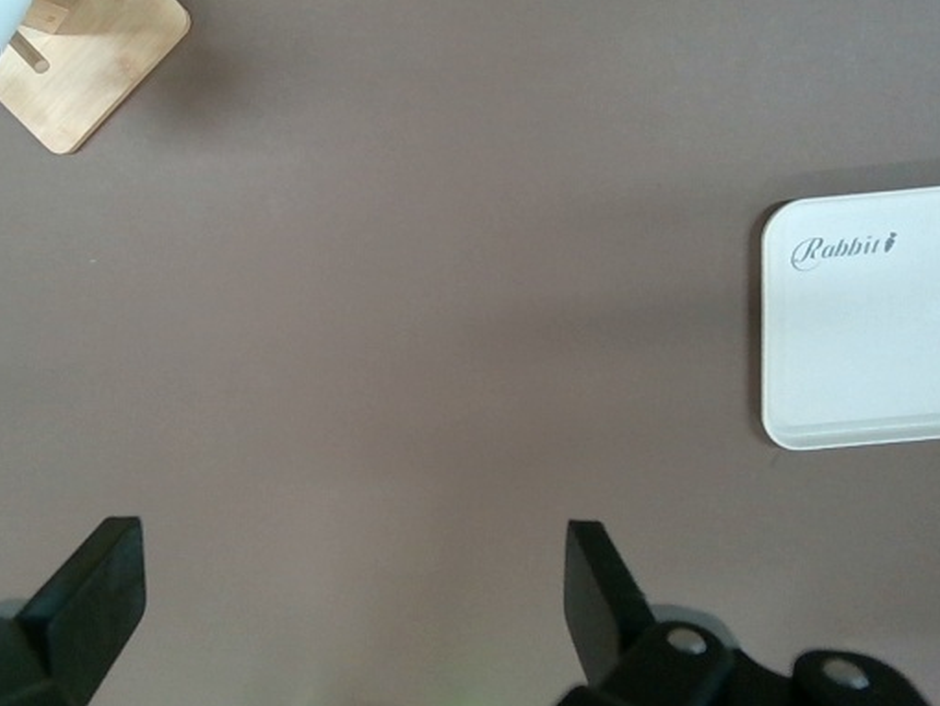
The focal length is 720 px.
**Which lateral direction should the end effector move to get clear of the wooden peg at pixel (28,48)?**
Right

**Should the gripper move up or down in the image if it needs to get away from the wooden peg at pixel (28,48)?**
Down

